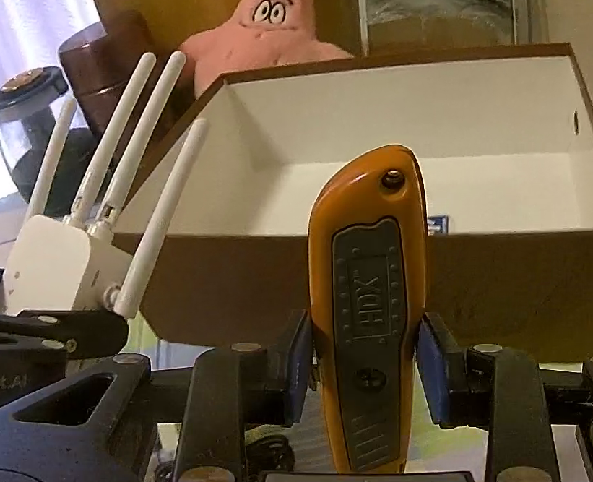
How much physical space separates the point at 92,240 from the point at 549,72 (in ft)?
1.304

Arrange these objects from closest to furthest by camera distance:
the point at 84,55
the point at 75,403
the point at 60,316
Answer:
the point at 75,403 < the point at 60,316 < the point at 84,55

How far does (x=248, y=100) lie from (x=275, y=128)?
0.041 m

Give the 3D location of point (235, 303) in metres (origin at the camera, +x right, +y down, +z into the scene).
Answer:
(-0.042, 0.042, 0.362)

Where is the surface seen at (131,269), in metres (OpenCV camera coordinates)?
(-0.065, 0.012, 0.206)

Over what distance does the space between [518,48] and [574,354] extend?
26.6cm

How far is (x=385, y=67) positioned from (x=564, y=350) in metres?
0.293

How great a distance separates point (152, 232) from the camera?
0.692ft

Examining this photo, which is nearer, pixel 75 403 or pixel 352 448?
pixel 75 403

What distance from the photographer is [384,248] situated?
0.115m

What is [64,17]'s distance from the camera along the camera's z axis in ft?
4.458

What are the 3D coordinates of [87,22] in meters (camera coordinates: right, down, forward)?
(-0.621, -0.613, 1.393)

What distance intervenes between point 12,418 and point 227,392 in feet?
0.112

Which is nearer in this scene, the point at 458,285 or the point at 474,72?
the point at 458,285

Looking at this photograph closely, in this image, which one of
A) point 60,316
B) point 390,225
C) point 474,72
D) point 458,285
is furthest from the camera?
point 474,72

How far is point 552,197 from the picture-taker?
0.434m

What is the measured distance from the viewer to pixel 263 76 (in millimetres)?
513

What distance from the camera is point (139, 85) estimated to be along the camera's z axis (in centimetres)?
24.8

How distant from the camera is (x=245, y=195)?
556 millimetres

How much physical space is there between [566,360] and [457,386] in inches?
10.53

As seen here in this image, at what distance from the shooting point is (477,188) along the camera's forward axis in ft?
1.541

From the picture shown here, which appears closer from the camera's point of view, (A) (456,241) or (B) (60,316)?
(B) (60,316)

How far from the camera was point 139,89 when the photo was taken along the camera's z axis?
9.74 inches
